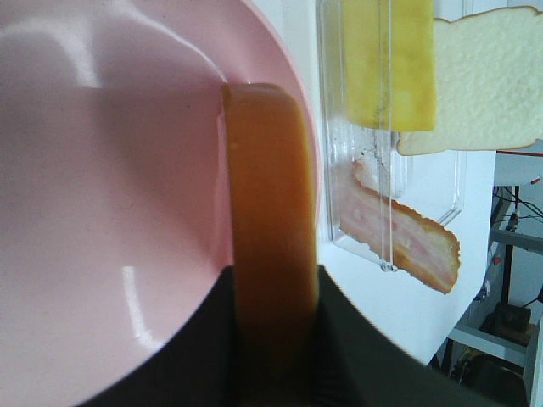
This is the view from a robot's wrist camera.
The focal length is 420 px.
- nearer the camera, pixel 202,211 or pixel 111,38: pixel 111,38
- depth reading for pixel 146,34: 17.3 centimetres
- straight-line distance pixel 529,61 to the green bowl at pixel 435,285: no green bowl visible
